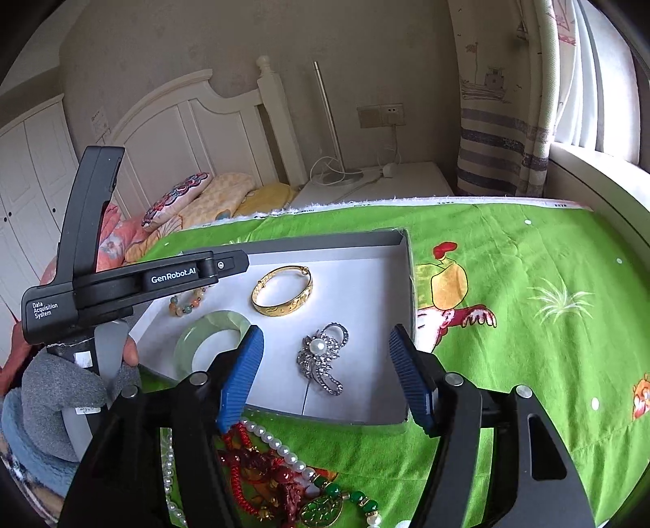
I'm trying to figure out if the tray seen at 325,243 or the silver pearl brooch seen at 323,355 is closer to the camera. Which?
That's the silver pearl brooch.
Taking depth into account, what's the distance between the tray seen at 325,243 and the silver pearl brooch seen at 323,355? Round it.
It comes to 0.12m.
What's the range from the camera to point 434,182? Round it.
Its depth is about 0.71m.
Would the green cloth seen at 528,325 be more than 0.06m from the camera in this shot?
yep
Estimate depth: point 339,416. Round it.
Depth: 0.13m.
farther from camera: point 236,160 or point 360,318?
Probably point 236,160.
Give me the depth of point 180,179. Round it.
Close to 1.10m.
Say the depth of point 328,481. Round it.
Around 0.10m.
